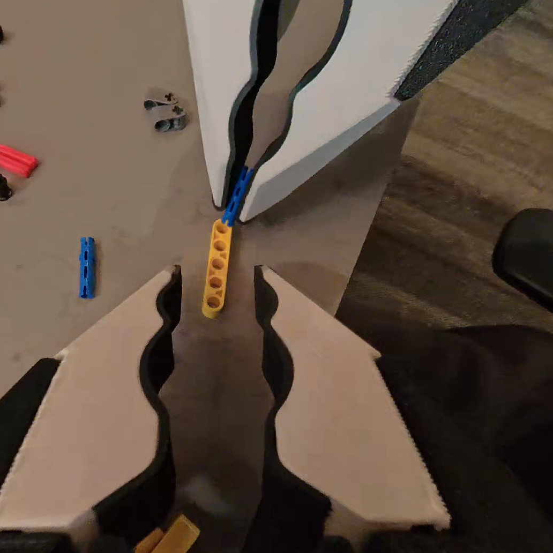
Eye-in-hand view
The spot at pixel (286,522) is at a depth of 2.9in.
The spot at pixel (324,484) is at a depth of 2.6in.
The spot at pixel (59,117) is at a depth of 7.3in.
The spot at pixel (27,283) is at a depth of 5.9in.
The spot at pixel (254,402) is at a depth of 5.9in.
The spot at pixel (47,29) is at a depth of 8.1in.
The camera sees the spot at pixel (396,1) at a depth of 4.2in.
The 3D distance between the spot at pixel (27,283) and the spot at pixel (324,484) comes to 5.2in.
